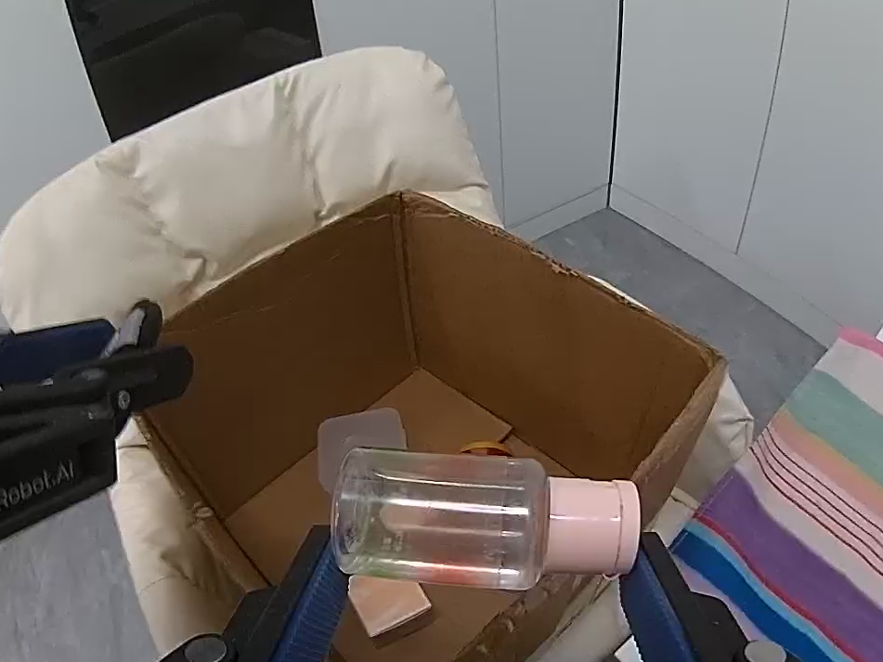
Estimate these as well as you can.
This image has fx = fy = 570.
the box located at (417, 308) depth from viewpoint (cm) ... 52.6
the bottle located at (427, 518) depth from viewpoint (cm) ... 11.1
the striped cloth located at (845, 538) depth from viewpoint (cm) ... 40.1
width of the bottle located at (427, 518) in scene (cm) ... 2.7
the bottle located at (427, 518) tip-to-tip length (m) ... 0.061
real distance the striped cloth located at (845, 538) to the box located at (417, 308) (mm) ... 437
